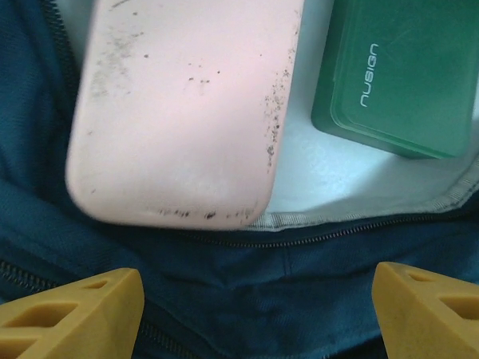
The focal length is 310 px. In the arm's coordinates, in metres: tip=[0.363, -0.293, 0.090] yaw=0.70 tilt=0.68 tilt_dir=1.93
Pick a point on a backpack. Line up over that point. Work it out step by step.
Backpack: pixel (254, 294)
Where the gripper would land: (229, 262)
Error right in the image ~ 0.011 m
Error up in the image ~ -0.015 m
Image right, in the arm's axes = (cos(yaw), sin(yaw)) = (cos(0.70), sin(0.70)) = (0.765, 0.644)
Image up, in the arm's axes = (-sin(yaw), cos(yaw)) = (-0.644, 0.765)
Move = error right * image right + error up * image up = 0.011 * (0.765, 0.644) + (-0.015) * (-0.644, 0.765) = (0.018, -0.004) m
Goal = tip + move = (0.363, -0.293) + (0.018, -0.004) = (0.381, -0.297) m
Distance to move = sqrt(0.018**2 + (-0.004)**2) = 0.018 m
Lined up before moving (within 0.02 m)? 0.018 < 0.02, so yes
